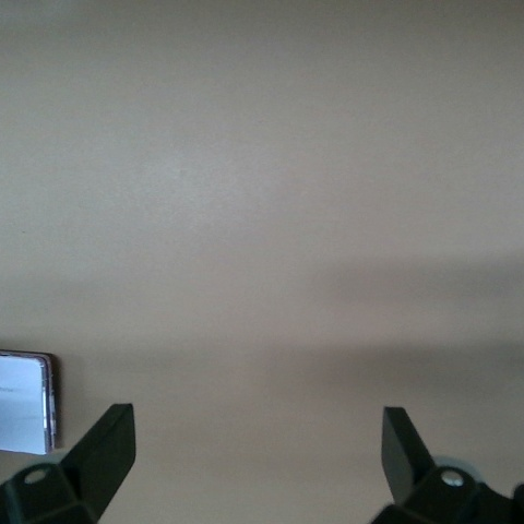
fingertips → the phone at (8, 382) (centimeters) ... 30.4
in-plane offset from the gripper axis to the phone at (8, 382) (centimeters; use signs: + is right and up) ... -22.9, -6.4
